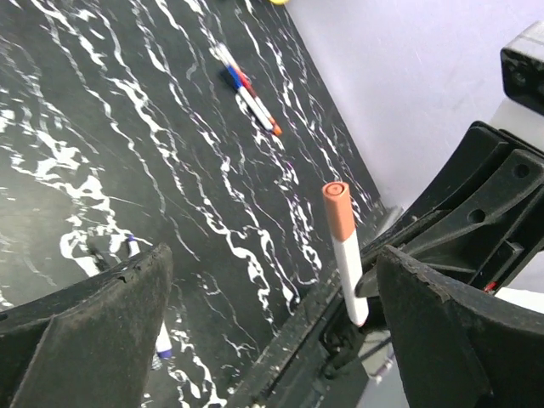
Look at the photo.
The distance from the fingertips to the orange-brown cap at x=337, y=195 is 4.0 cm.
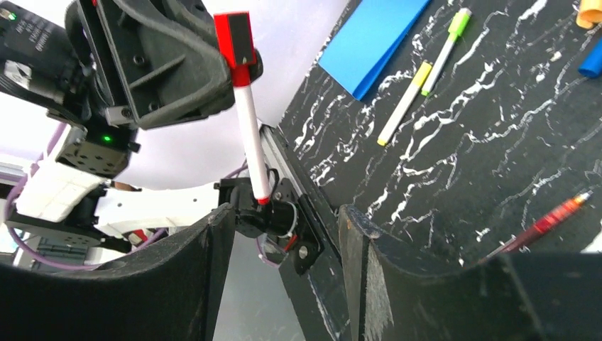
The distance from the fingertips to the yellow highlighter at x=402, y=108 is 32.5 cm.
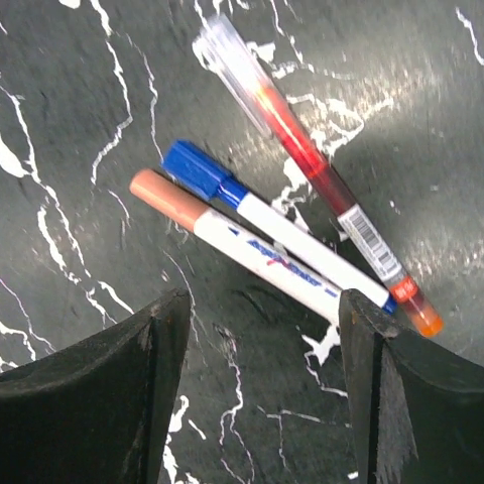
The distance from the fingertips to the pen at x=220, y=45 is 9.2 cm.
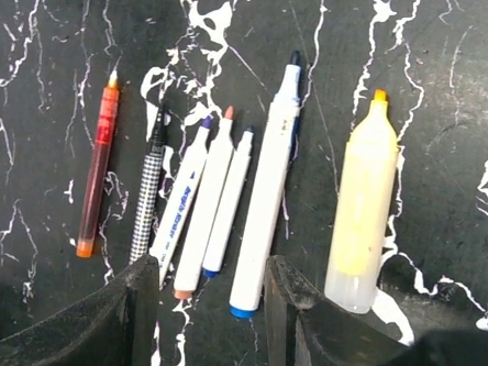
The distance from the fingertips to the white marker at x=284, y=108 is 11.2 cm.
